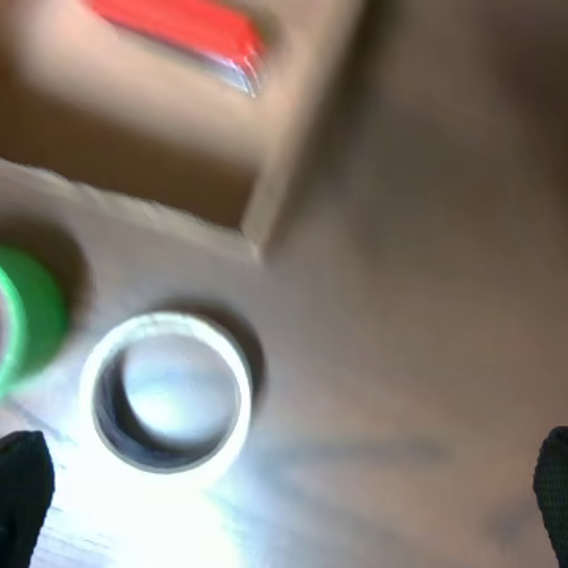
What is the camera-relative position of the white tape roll, in cm, with the axes x right, y down, z forward? (-7.7, 10.3, 28.8)
